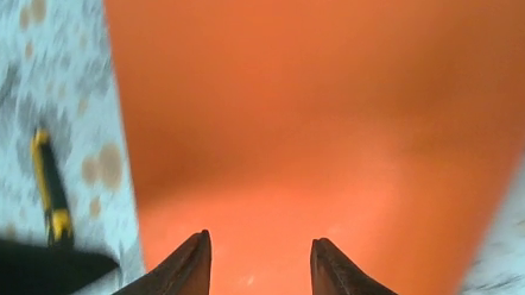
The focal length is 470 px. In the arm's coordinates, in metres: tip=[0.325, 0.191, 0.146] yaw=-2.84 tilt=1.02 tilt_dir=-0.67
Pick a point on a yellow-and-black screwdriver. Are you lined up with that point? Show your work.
Yellow-and-black screwdriver: pixel (51, 186)
Spot straight below the gripper: (420, 209)
Gap right in the image ≈ -0.419 m
Gap up in the image ≈ -0.013 m (measured in the arm's xy plane; from this camera angle, the point appears above the landing spot)
Image right, in the arm's axes = (cos(yaw), sin(yaw)) = (cos(-2.84), sin(-2.84)) = (-0.955, -0.297)
Image up, in the arm's axes = (-sin(yaw), cos(yaw)) = (0.297, -0.955)
Move = gap right × image right + gap up × image up = -0.419 × (-0.955, -0.297) + (-0.013) × (0.297, -0.955) = (0.396, 0.137) m
Target = tip + move = (0.325, 0.191) + (0.396, 0.137) = (0.721, 0.328) m
Length of the move = √(0.396² + 0.137²) = 0.419 m
Lined up (within 0.02 m)? 0.419 ≥ 0.02, so no
